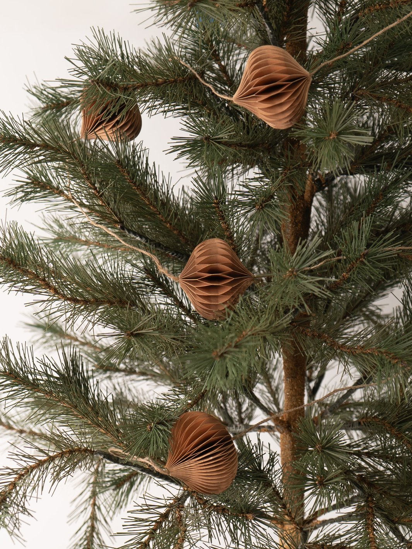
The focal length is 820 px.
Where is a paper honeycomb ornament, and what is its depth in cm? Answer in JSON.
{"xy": [274, 87], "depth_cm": 72.4}
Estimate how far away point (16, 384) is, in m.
0.78
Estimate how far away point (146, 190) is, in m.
0.81
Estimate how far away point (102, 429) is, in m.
0.79
